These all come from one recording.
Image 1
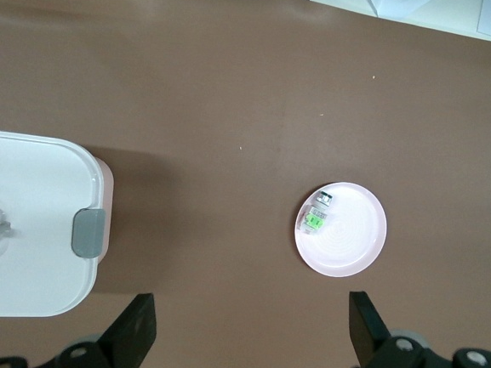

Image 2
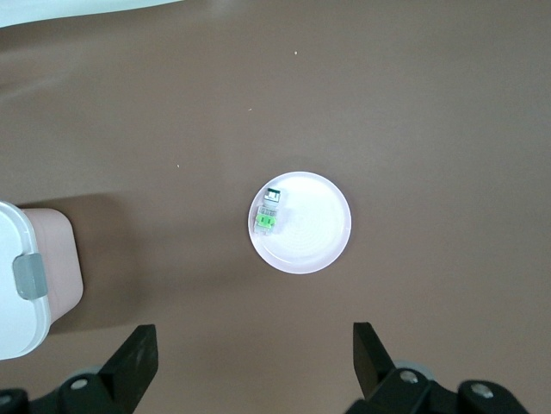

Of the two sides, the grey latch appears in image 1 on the left.
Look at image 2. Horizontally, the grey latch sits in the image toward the left.
